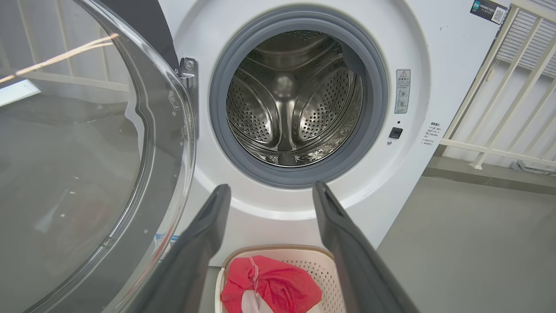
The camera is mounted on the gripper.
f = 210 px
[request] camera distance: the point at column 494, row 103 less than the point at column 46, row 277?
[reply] Nope
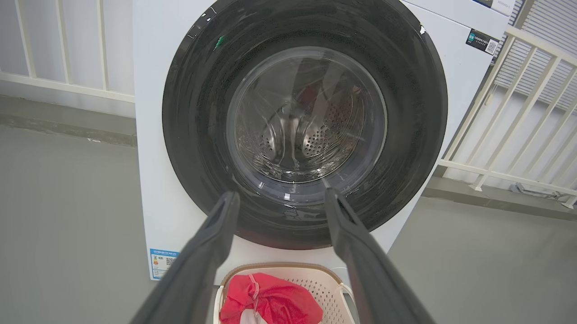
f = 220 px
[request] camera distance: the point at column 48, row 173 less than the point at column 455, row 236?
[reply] Yep
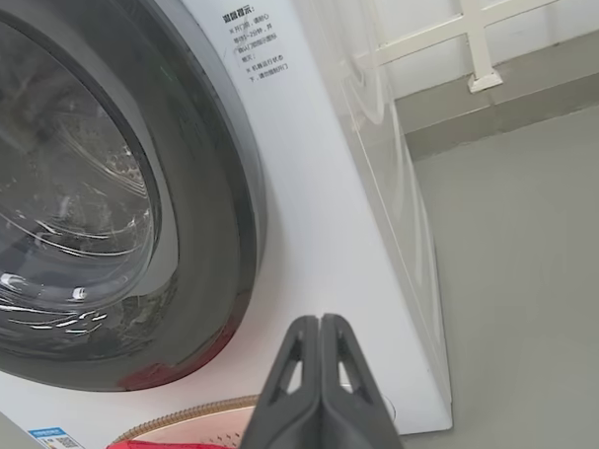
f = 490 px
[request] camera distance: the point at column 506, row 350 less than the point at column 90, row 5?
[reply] Nope
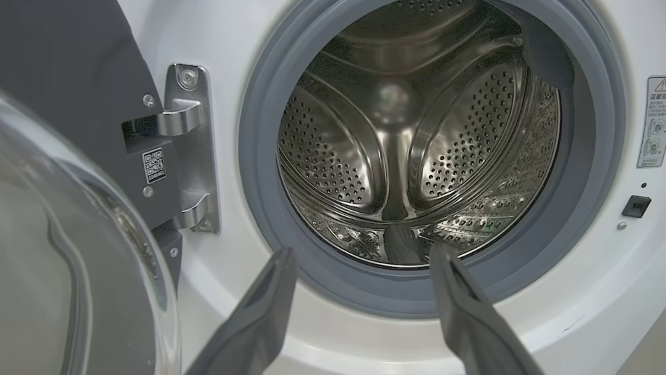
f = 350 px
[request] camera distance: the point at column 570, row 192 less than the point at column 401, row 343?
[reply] Yep
